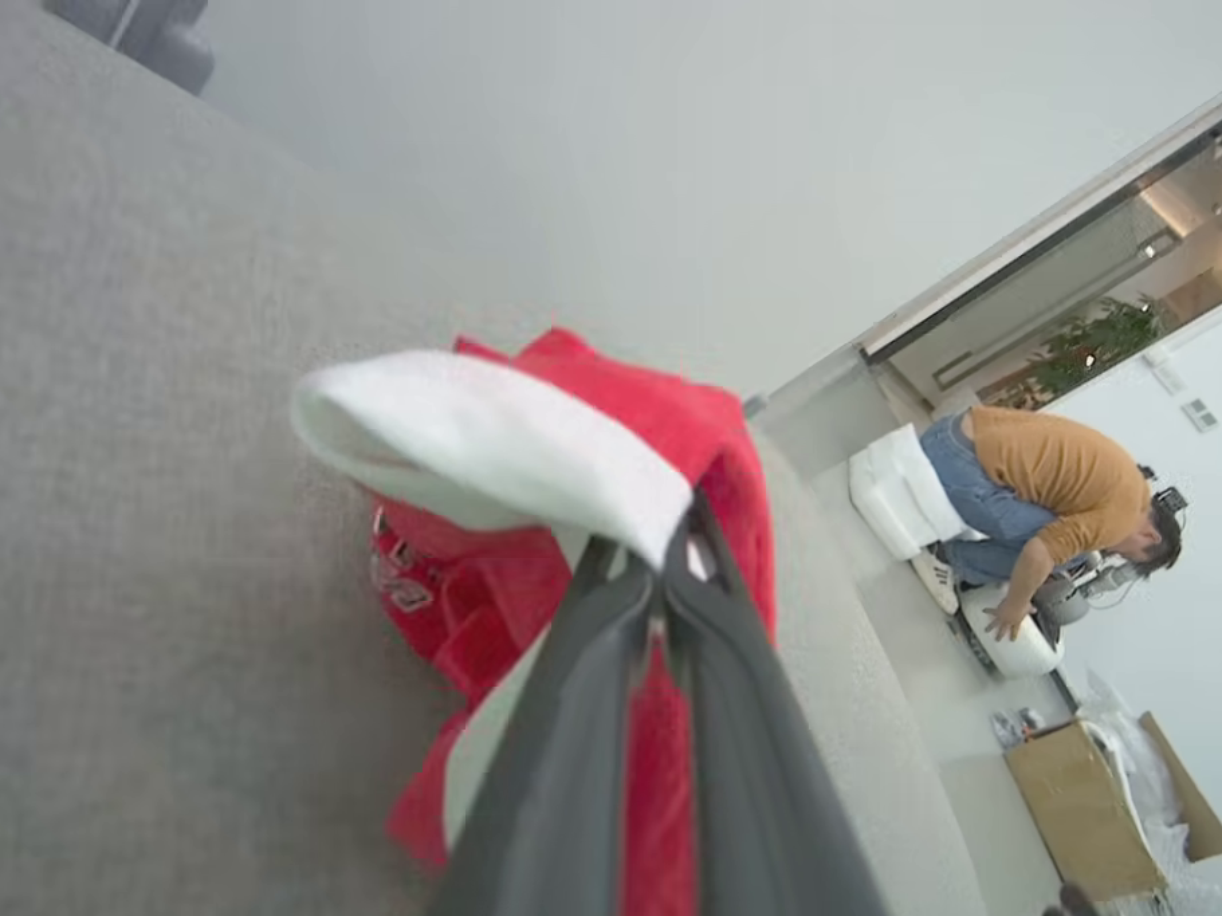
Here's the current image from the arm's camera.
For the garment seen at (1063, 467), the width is 1.0 feet.
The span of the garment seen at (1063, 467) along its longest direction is 1.8 feet.
